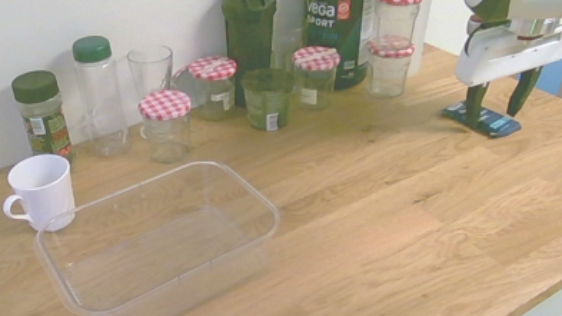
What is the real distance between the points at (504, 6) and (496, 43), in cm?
14.6
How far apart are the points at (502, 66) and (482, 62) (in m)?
0.046
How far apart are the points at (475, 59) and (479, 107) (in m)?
0.108
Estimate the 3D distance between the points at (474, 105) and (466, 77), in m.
0.080
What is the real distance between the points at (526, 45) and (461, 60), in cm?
10.4
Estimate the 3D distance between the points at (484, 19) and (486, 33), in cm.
11.5
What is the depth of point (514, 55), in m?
0.839
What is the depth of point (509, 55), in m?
0.835
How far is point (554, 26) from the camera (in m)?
0.799
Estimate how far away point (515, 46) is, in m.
0.832
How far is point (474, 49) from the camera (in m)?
0.811
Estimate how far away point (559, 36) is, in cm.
85.6
